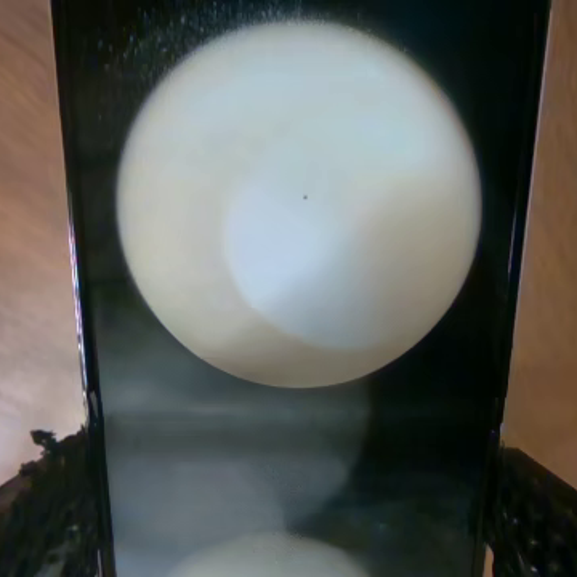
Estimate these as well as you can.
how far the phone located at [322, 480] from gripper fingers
0.7 centimetres.
